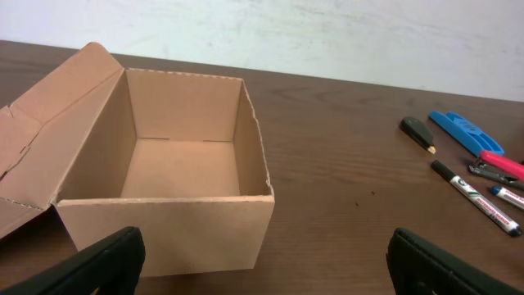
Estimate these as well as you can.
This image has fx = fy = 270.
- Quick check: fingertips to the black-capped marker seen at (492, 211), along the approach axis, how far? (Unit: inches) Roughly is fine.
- Around 8 in to go.
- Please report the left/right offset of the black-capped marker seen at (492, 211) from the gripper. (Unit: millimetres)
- It comes to 310 mm right.
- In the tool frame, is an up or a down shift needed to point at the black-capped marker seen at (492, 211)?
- It's down.
